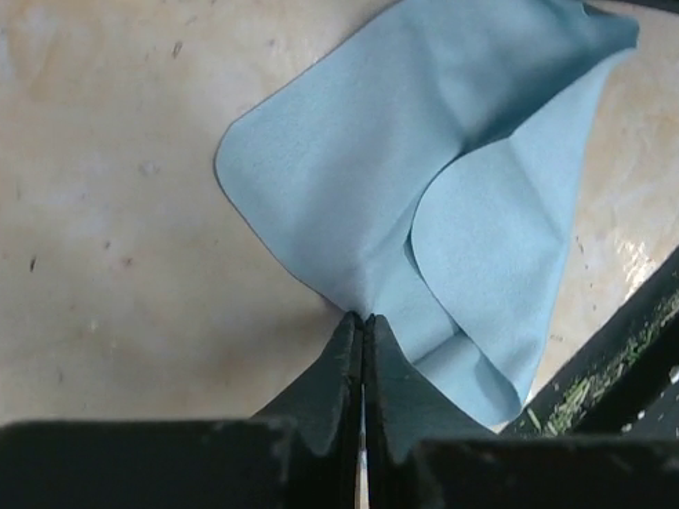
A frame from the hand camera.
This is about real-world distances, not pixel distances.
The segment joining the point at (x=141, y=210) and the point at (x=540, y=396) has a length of 15.7cm.
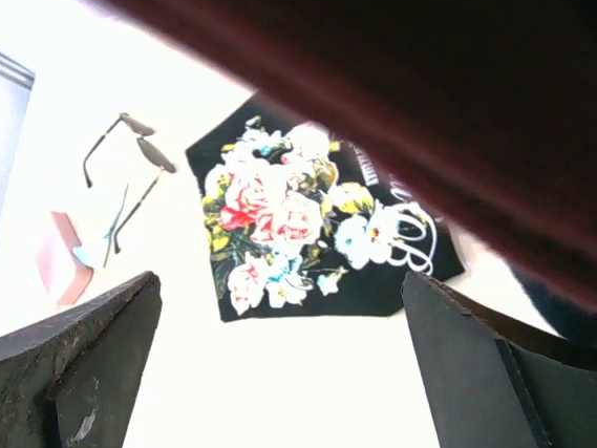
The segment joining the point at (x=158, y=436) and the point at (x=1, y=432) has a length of 43.8cm.
